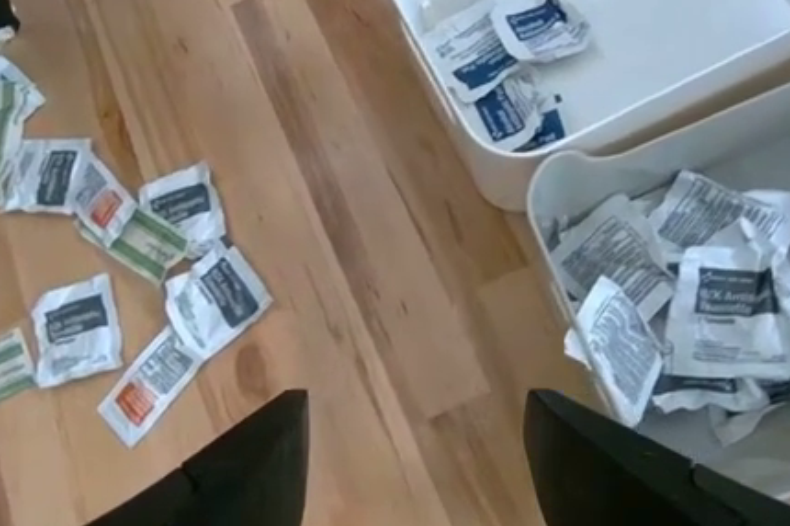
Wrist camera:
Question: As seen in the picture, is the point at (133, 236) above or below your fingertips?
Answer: Above

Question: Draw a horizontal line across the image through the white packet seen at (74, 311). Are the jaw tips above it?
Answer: No

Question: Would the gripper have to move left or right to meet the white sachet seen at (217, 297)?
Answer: Left

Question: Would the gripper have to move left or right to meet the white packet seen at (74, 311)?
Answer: Left

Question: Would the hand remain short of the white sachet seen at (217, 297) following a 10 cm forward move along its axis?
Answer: Yes

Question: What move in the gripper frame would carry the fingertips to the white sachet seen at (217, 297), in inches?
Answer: Left 3.7 in, down 2.0 in, forward 8.1 in

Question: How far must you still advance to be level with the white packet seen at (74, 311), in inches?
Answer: Roughly 8.7 in

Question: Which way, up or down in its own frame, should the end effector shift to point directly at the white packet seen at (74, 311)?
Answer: Down

